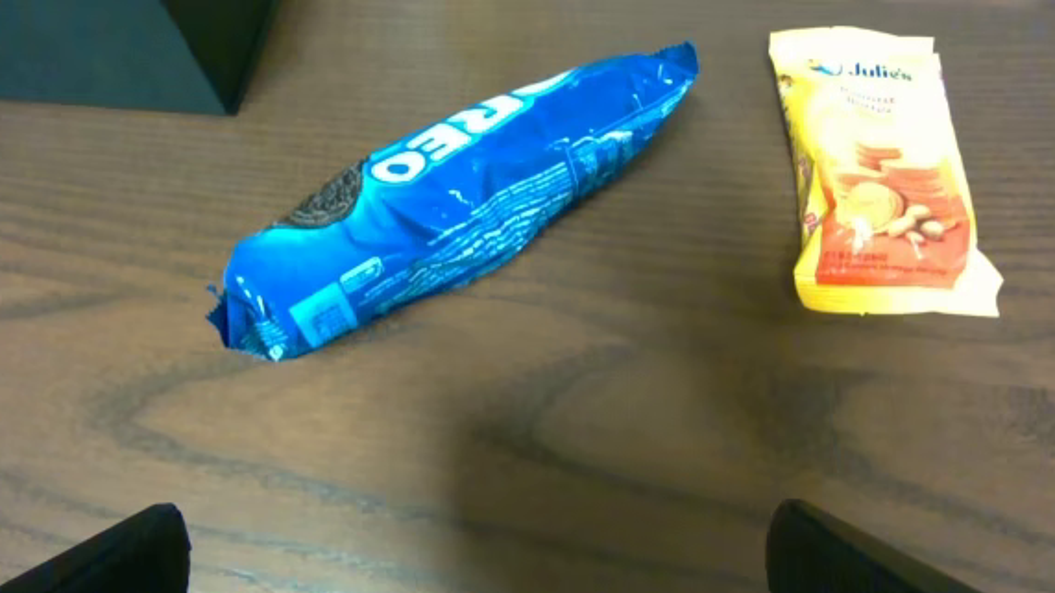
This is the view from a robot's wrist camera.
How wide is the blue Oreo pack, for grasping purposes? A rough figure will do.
5 cm
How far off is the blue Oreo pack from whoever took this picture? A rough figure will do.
19 cm
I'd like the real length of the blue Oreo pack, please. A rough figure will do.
17 cm
